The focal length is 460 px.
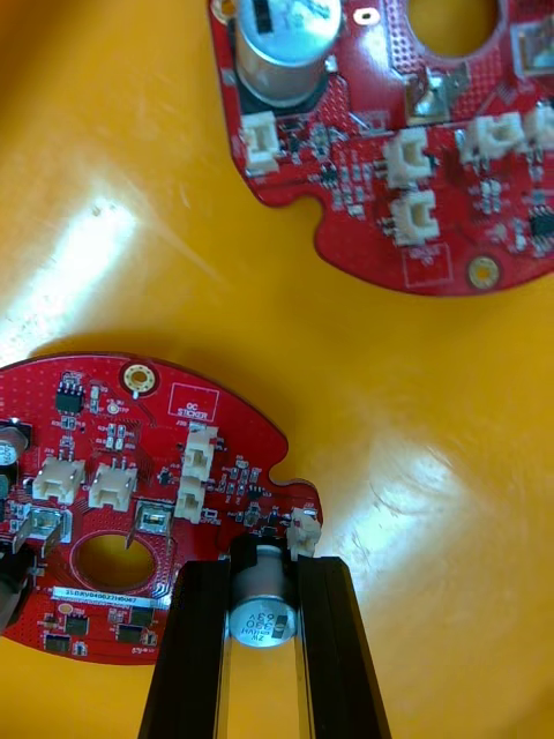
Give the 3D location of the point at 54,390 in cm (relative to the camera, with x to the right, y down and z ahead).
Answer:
(-4.4, 0.7, 9.4)

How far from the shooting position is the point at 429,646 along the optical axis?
134mm

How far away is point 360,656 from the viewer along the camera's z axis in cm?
7.7

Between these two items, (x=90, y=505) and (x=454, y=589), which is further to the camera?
(x=454, y=589)

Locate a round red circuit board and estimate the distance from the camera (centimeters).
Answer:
[151,473], 10.1 centimeters

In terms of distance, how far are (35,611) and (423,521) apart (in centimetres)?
10.1

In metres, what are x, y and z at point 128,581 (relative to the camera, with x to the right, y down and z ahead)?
(-0.034, 0.056, 0.113)

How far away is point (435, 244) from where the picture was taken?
0.09m

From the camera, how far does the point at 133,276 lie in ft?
0.33

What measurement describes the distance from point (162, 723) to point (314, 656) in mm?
26

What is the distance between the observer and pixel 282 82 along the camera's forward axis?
7.4cm

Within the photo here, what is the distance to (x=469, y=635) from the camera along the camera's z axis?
135 millimetres

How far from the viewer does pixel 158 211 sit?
9.6 cm

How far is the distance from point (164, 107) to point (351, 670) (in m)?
0.11

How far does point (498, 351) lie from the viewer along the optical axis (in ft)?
0.36

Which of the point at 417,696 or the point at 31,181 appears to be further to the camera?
the point at 417,696

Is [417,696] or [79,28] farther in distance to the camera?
[417,696]

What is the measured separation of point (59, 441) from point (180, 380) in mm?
30
